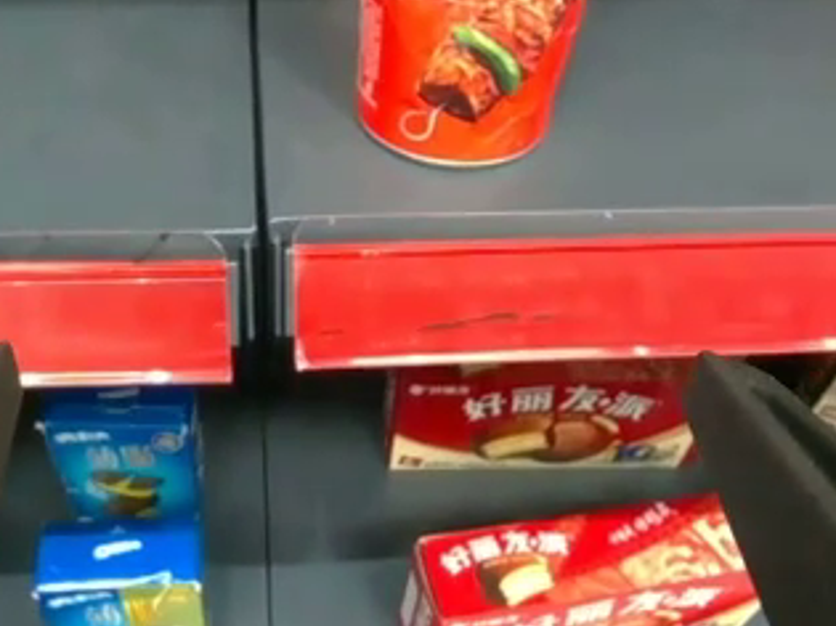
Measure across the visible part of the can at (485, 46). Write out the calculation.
Physical span ≈ 6.3 cm
Opposite edges: (362, 46), (569, 46)
Apparent span = 569 - 362 = 207 px
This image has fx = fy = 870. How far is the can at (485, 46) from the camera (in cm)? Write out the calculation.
Distance = focal length · physical span / apparent span = 870 · 6.3 / 207 = 26.5 cm
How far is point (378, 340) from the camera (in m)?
0.283
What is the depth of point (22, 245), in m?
0.267
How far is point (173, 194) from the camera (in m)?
0.280
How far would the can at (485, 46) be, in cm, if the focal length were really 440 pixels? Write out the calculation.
Distance = focal length · physical span / apparent span = 440 · 6.3 / 207 = 13.4 cm
